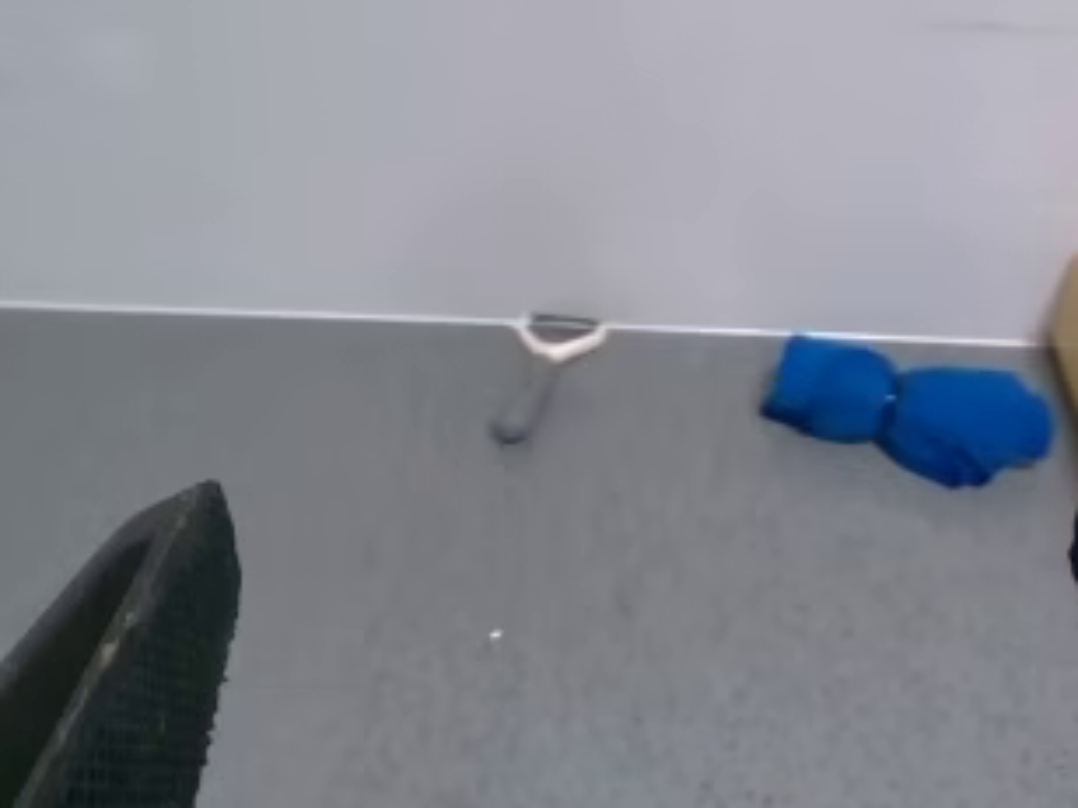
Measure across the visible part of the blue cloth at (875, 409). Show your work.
Real span ≈ 17.1 cm
Edges: (770, 391), (1049, 441)
Apparent span = √((1049 - 770)² + (441 - 391)²) = 283 px
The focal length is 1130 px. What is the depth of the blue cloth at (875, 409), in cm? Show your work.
Distance = focal length · real span / apparent span = 1130 · 17.1 / 283 = 68.3 cm
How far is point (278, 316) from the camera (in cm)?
84.9
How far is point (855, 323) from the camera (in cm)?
80.8
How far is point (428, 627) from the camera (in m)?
0.624
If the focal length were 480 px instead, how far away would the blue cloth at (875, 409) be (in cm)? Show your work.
Distance = focal length · real span / apparent span = 480 · 17.1 / 283 = 29.0 cm
